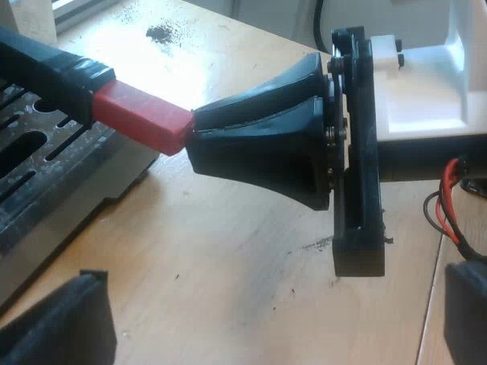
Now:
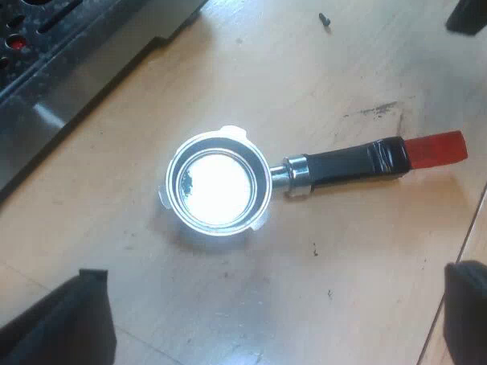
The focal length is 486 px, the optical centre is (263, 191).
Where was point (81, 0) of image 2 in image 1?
[34, 172]
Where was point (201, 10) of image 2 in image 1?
[149, 169]
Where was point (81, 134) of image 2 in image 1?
[31, 297]
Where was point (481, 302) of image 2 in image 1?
on the gripper
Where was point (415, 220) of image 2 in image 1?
[365, 349]
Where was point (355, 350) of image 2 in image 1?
out of view
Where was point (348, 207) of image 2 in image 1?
[300, 342]
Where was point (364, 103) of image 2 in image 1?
[305, 239]
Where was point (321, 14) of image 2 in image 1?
hidden
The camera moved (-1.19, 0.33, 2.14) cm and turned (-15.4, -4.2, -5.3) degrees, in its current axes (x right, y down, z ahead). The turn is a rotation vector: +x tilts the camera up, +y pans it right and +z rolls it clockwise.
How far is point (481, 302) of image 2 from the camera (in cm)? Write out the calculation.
Same point in image 1: it moves with the camera, so can't triangulate
Estimated depth ≈ 10.1 cm
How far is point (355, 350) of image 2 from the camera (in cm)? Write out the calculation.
Same point in image 1: out of view, so can't triangulate
Estimated depth ≈ 27.9 cm
